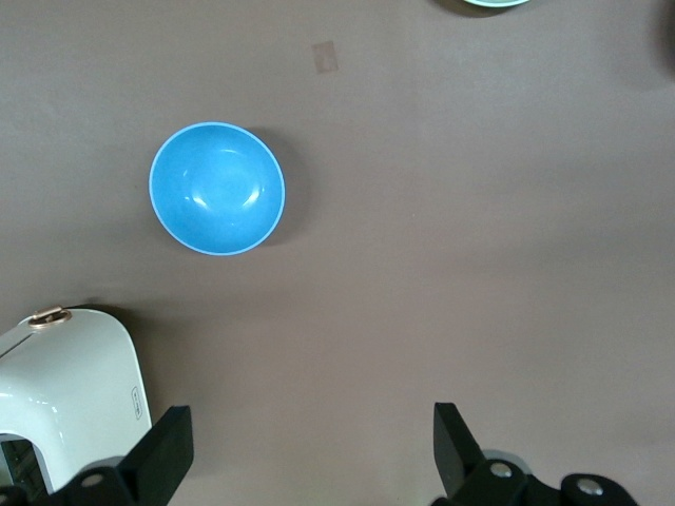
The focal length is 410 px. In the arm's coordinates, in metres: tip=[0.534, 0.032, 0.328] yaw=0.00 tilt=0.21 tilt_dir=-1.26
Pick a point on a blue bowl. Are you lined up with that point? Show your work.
Blue bowl: at (216, 190)
Spot straight below the gripper: (312, 228)
Error right in the picture ~ -0.105 m
Error up in the picture ~ 0.051 m
Picture right, in the arm's axes = (cos(yaw), sin(yaw)) = (cos(0.00), sin(0.00)) = (1.000, 0.000)
Picture up, in the arm's axes = (-sin(yaw), cos(yaw)) = (0.000, 1.000)
Move = error right * picture right + error up * picture up = -0.105 * (1.000, 0.000) + 0.051 * (0.000, 1.000) = (-0.105, 0.051) m
Goal = tip + move = (0.534, 0.032) + (-0.105, 0.051) = (0.429, 0.083) m
Length of the move = sqrt((-0.105)**2 + 0.051**2) = 0.117 m
Lined up (within 0.02 m)? 0.117 >= 0.02, so no
